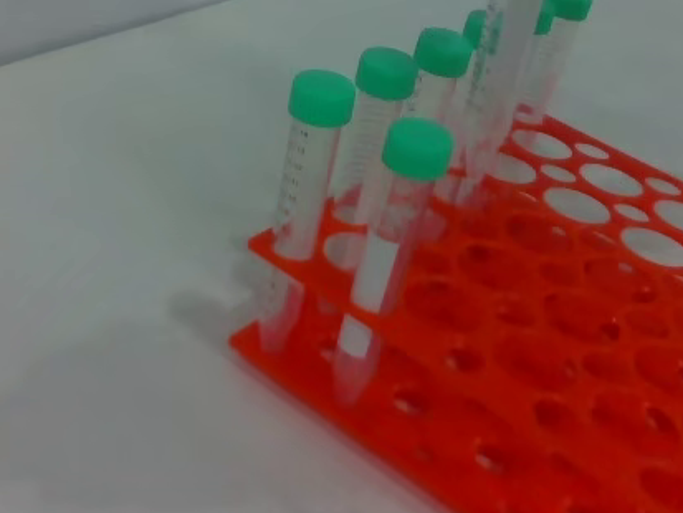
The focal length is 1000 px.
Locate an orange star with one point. no orange star visible
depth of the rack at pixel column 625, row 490 29.1 cm
